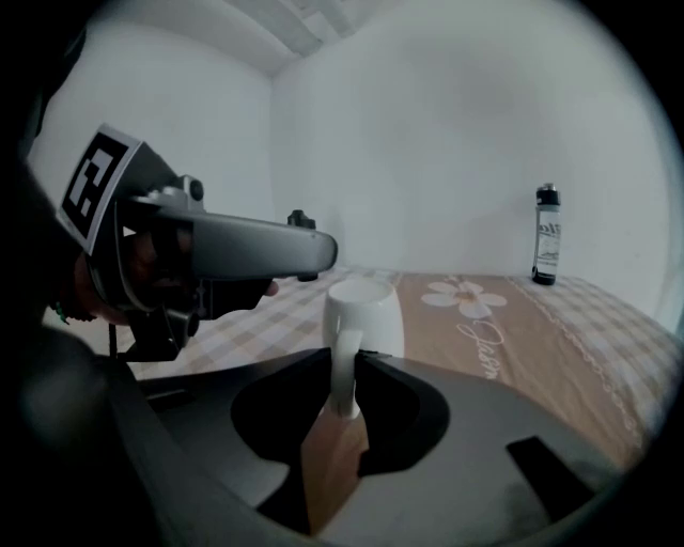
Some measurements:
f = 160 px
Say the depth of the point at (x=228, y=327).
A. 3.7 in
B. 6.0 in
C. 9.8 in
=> C
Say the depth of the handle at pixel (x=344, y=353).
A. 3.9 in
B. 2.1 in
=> A
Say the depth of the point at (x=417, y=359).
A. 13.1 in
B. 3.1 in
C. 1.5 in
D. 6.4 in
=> D
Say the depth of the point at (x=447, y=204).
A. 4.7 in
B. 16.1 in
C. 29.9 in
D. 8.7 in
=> B
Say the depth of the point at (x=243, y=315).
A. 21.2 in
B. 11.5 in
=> B
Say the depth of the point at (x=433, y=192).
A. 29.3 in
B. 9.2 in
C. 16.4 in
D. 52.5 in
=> C
